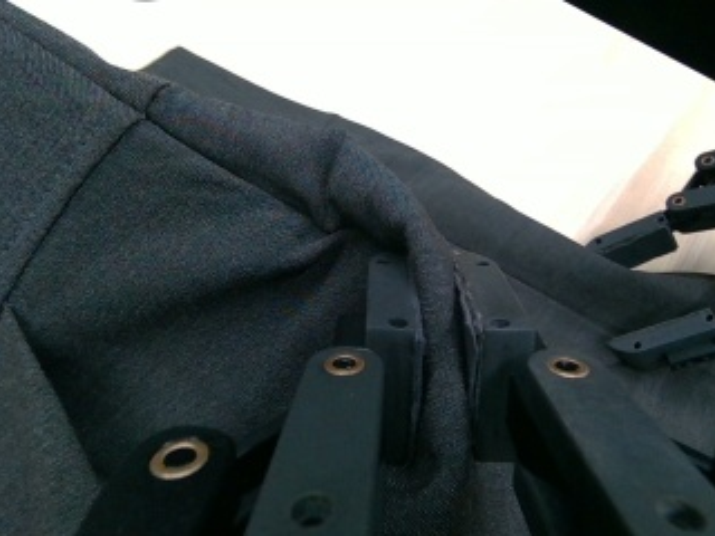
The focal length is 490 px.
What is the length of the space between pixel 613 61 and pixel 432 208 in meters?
0.23

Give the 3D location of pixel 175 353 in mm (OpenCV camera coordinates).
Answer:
(-63, 30, 172)

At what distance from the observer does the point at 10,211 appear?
17.3 cm

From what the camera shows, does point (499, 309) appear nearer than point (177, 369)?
Yes

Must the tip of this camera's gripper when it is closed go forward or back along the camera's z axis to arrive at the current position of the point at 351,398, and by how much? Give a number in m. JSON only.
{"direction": "back", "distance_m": 0.048}

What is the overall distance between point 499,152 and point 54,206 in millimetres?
217

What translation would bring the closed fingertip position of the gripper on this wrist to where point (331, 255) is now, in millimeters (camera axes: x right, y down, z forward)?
(-25, -12, 52)

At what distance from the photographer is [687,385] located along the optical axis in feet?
0.63

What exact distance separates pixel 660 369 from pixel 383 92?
8.28 inches

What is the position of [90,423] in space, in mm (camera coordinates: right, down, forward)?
(-89, 52, 168)

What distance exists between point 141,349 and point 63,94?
9.1cm

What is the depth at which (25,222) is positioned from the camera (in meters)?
0.17

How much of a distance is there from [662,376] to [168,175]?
0.21m

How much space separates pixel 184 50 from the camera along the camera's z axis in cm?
28.8

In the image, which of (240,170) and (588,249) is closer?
(240,170)

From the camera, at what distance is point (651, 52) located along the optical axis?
1.177 feet

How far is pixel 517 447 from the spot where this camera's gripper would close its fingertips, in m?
0.04

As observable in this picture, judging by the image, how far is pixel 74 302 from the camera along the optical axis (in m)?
0.17

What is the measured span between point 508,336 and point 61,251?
0.16 metres

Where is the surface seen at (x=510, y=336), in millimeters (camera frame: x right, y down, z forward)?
(25, 11, 78)

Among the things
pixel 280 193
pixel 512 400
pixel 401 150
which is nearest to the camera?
pixel 512 400

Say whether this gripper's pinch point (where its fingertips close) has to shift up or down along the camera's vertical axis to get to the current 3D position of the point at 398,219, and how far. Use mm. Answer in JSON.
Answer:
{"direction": "up", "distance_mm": 19}

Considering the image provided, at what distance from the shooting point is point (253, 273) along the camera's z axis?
16.7cm

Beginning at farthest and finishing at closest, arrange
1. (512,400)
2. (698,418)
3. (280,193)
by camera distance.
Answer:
(698,418)
(280,193)
(512,400)

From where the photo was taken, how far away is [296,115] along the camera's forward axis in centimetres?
26.5

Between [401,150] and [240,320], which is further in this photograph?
[401,150]

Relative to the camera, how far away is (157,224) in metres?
0.17
